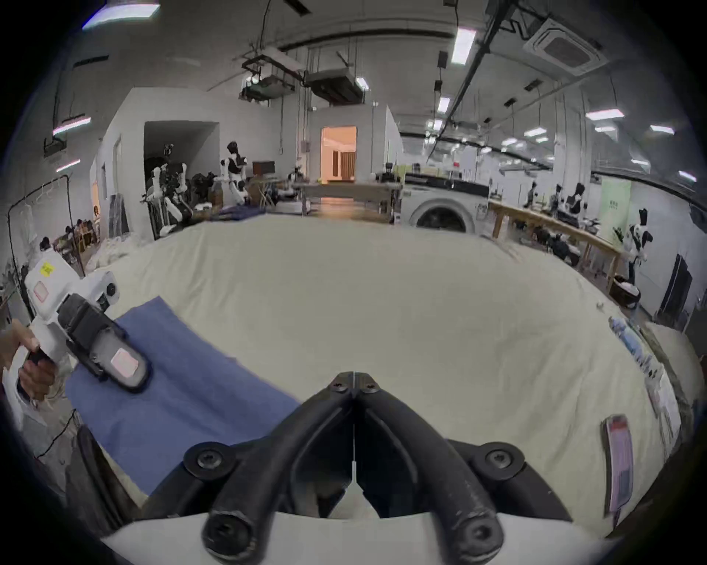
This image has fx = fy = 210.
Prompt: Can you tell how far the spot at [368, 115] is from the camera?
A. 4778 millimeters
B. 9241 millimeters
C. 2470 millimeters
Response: A

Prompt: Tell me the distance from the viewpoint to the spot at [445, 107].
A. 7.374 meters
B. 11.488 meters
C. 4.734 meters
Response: C

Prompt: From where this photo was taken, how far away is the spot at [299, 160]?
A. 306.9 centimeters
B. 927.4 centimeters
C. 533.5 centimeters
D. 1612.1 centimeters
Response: C

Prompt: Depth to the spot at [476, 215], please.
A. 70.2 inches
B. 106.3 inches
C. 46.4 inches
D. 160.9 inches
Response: C

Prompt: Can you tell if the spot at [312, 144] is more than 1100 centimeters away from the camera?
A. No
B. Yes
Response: A

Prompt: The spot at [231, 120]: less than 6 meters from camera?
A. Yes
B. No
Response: A

